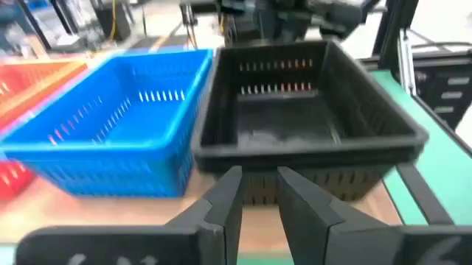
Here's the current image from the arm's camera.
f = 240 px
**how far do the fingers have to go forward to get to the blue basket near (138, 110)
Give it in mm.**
163 millimeters

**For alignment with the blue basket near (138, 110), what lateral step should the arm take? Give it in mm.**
Left: 123 millimeters

